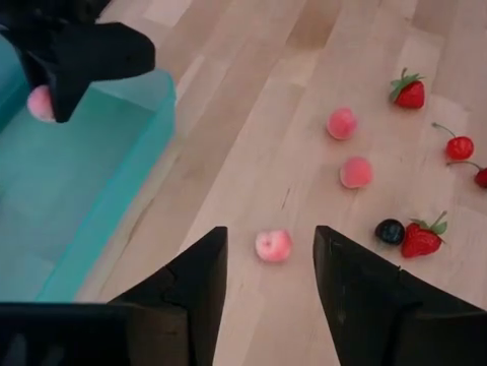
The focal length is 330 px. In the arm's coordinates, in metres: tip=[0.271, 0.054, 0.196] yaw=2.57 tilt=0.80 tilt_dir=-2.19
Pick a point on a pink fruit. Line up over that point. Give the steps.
Pink fruit: pixel (274, 244)
Going straight down, the gripper lands at: (241, 307)
Error right in the picture ≈ 0.028 m
Error up in the picture ≈ 0.050 m
Picture right, in the arm's axes = (cos(yaw), sin(yaw)) = (cos(2.57), sin(2.57)) = (-0.841, 0.541)
Picture up, in the arm's axes = (-sin(yaw), cos(yaw)) = (-0.541, -0.841)
Move = error right * picture right + error up * picture up = 0.028 * (-0.841, 0.541) + 0.050 * (-0.541, -0.841) = (-0.051, -0.027) m
Target = tip + move = (0.271, 0.054) + (-0.051, -0.027) = (0.220, 0.027) m
Distance to move = sqrt((-0.051)^2 + (-0.027)^2) = 0.058 m
Lined up to begin with (within 0.02 m)? 0.058 >= 0.02, so no
